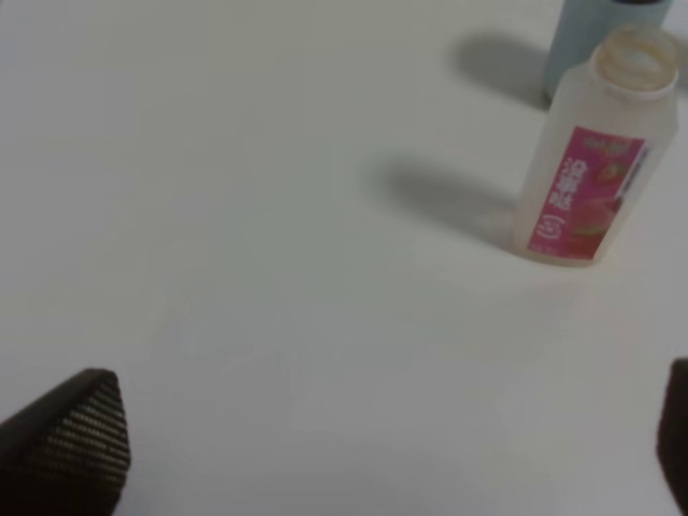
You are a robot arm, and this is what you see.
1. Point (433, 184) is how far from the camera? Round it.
17 in.
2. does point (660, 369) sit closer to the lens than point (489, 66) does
Yep.
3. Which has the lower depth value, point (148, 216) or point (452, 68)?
Point (148, 216).
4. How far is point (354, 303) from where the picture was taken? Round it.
15 in.
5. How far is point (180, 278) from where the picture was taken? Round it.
15 in.
